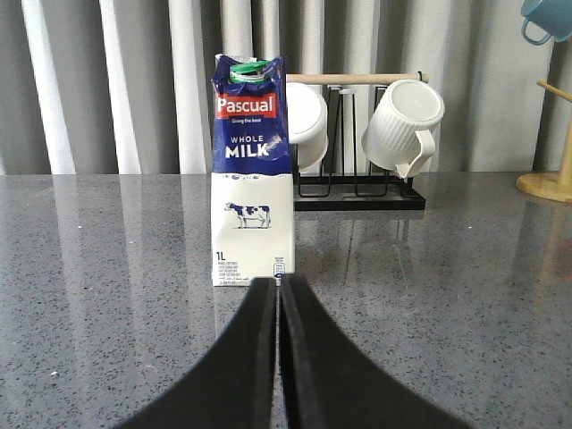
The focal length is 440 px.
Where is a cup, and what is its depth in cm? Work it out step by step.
Pixel: (398, 142)
Edges: (385, 168), (428, 85)
Span in the image = sqrt((428 - 385)^2 + (168 - 85)^2) = 93 px
True span: about 11.8 cm
Depth = focal length * true span / span in the image = 440 * 11.8 / 93 = 55.8 cm
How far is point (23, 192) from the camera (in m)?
0.66
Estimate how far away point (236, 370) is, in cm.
7.2
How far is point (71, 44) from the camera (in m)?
0.70
